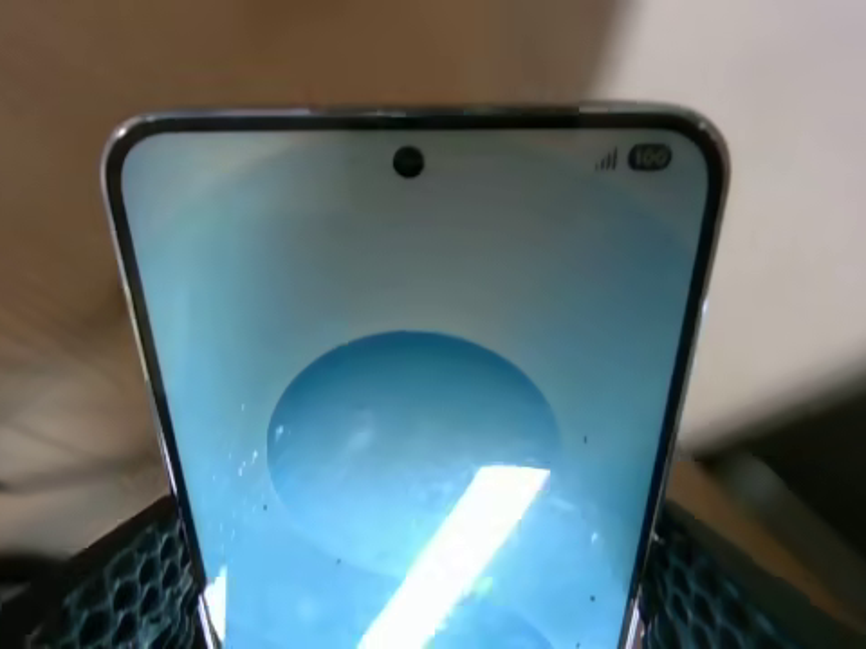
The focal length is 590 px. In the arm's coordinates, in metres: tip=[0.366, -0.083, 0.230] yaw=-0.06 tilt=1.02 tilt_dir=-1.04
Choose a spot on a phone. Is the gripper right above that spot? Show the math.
Phone: pixel (415, 273)
Spot straight below the gripper: (404, 533)
Offset right in the image ≈ 0.022 m
Offset up in the image ≈ 0.035 m
Image right, in the arm's axes = (cos(yaw), sin(yaw)) = (cos(-0.06), sin(-0.06)) = (0.998, -0.060)
Image up, in the arm's axes = (-sin(yaw), cos(yaw)) = (0.060, 0.998)
Move = offset right * image right + offset up * image up = 0.022 * (0.998, -0.060) + 0.035 * (0.060, 0.998) = (0.024, 0.034) m
New position = tip + move = (0.366, -0.083) + (0.024, 0.034) = (0.390, -0.049) m
Length of the move = sqrt(0.024^2 + 0.034^2) = 0.042 m
Lined up (within 0.02 m)? 0.042 >= 0.02, so no
